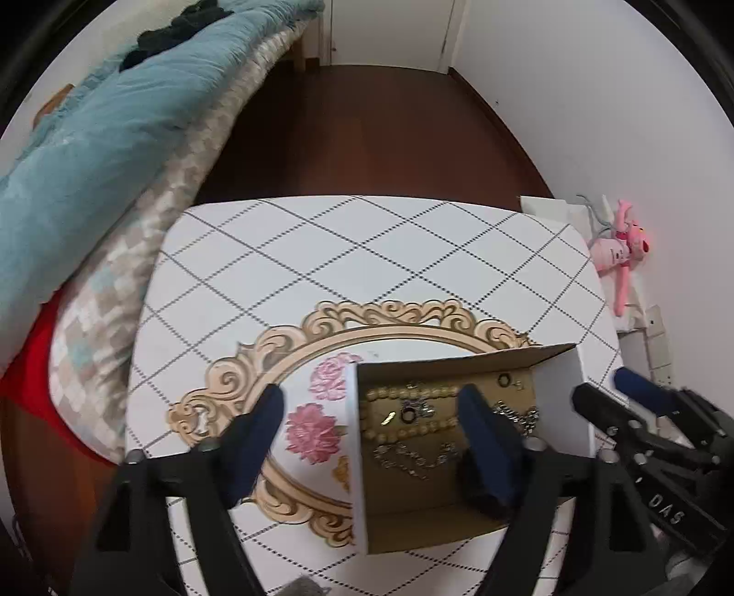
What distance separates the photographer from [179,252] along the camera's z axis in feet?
0.834

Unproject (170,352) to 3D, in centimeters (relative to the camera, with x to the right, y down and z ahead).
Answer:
(-18.6, 3.8, 21.4)

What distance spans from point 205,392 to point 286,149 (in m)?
1.061

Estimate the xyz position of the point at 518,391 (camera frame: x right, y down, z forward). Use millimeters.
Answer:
(137, 73, 226)

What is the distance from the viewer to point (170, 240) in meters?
0.259

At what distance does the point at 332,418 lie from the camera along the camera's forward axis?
0.210 m

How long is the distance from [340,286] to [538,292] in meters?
0.213

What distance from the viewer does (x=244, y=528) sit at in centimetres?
16.4

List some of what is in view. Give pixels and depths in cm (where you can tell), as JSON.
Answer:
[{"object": "blue quilt", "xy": [92, 151]}, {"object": "ornate gold tray", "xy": [275, 348], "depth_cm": 22.7}, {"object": "cardboard box", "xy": [458, 518], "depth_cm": 15.4}, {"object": "pearl bead strand", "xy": [404, 394]}]

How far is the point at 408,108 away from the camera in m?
1.165

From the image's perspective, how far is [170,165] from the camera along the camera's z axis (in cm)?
30.2

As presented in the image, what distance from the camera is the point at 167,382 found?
0.204 metres

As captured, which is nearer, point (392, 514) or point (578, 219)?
point (392, 514)

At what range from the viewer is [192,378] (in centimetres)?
20.9

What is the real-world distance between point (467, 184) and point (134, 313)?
3.583ft

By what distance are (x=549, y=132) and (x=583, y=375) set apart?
1.143 metres

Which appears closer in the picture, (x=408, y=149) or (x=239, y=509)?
(x=239, y=509)

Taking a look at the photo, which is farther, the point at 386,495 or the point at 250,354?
the point at 250,354
